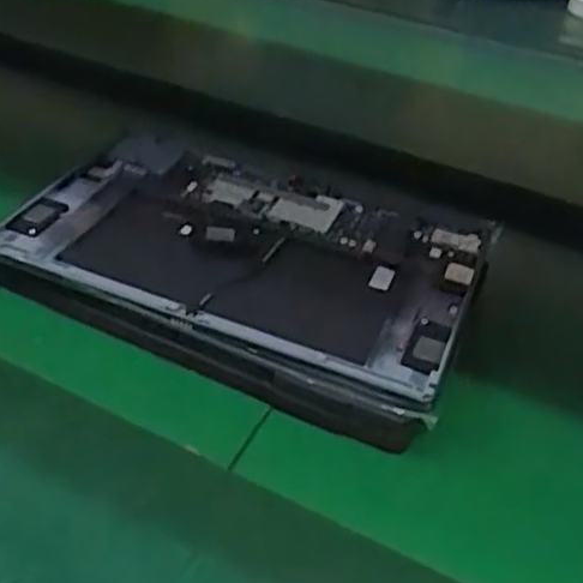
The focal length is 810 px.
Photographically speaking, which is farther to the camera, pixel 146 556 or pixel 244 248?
pixel 244 248

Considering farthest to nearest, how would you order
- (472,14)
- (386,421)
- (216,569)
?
1. (472,14)
2. (386,421)
3. (216,569)

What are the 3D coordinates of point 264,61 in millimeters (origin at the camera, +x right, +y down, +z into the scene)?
(-29, -243, 851)

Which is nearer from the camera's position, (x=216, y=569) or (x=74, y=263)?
(x=216, y=569)

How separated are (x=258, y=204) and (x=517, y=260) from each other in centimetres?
18.8

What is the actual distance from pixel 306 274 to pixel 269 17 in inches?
19.09

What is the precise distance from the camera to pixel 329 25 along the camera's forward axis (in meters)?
0.85

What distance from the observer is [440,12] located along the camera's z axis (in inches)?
40.33

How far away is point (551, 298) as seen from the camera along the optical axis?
55.1 cm

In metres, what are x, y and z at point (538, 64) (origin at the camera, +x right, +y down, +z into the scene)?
(0.281, -0.260, 0.940)

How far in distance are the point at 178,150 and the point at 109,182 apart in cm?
5.4

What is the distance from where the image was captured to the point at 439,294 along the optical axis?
1.450 feet

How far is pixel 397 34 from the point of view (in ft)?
2.90

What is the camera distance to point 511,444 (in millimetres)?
382

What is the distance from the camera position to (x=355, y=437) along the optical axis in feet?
1.25

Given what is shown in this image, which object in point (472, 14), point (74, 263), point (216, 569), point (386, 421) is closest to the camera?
point (216, 569)

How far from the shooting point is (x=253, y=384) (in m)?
0.40

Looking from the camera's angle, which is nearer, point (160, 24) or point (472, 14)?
point (160, 24)

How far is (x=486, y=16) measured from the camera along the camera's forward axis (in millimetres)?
1011

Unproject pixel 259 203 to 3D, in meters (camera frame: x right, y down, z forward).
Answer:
(-0.020, -0.055, 0.500)

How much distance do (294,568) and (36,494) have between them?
0.11 m

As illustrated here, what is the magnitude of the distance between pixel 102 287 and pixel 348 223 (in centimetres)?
15.8
